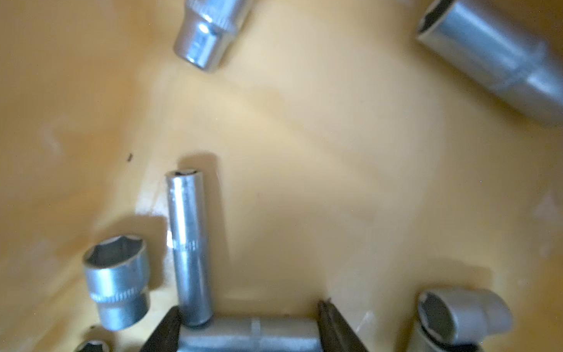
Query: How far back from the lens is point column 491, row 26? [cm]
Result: around 7.2 centimeters
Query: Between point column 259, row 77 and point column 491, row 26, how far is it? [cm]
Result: around 6.1 centimeters
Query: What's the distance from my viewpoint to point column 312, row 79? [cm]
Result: around 8.1 centimeters
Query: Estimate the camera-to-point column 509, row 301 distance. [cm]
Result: around 10.1 centimeters
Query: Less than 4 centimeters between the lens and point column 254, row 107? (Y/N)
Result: N
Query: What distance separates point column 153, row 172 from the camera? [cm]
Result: around 8.0 centimeters
